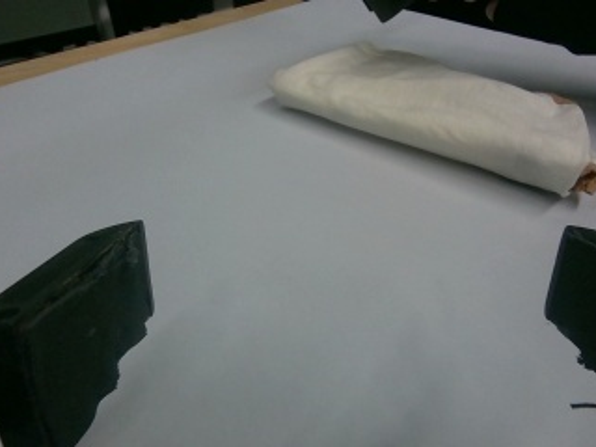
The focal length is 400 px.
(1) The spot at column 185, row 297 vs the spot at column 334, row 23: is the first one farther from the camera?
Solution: no
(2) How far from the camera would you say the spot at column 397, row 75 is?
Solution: 11.7 inches
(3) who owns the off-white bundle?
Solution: can't tell from the photo
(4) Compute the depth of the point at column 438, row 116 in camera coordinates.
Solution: 10.1 inches
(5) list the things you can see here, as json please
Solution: ["off-white cloth-like bundle", "dark gripper jaws", "pale tabletop", "wooden edge strip"]
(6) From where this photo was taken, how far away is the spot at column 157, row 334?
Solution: 6.3 inches
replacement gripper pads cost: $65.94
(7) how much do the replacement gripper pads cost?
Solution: the replacement gripper pads cost $65.94.
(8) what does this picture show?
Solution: a gripper's dark, worn jaws are over a pale table, with a rolled or folded off-white cloth-like bundle lying further back.
